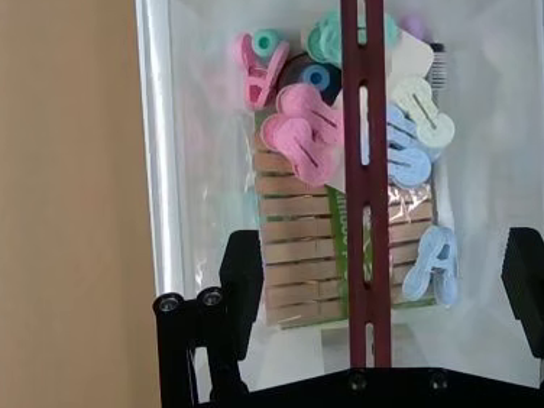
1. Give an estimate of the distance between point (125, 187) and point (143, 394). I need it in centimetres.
16.6 centimetres
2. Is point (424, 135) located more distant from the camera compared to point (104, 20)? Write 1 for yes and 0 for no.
0
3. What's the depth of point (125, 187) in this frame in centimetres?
46.1 centimetres
